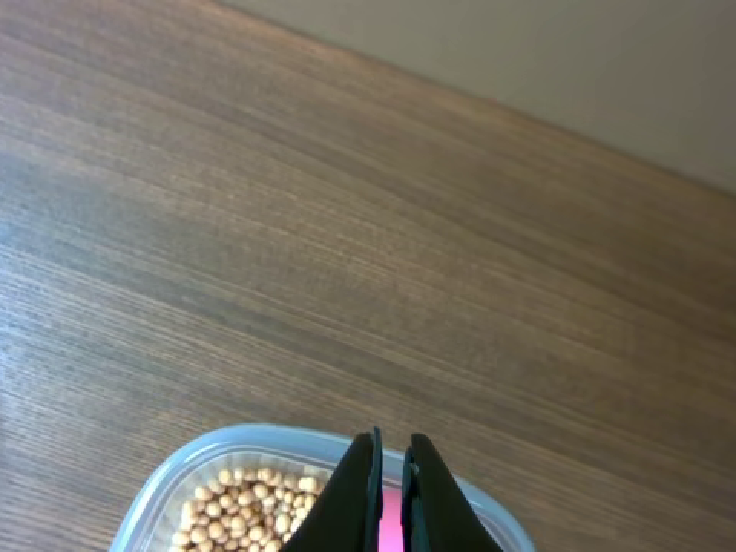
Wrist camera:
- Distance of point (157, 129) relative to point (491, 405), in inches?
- Approximately 10.8 in.
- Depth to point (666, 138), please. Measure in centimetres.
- Approximately 37.5 cm.
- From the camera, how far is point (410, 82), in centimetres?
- Approximately 38.3 cm.
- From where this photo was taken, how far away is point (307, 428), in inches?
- Approximately 10.6 in.
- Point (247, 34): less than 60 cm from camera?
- Yes.
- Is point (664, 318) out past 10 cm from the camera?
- Yes.
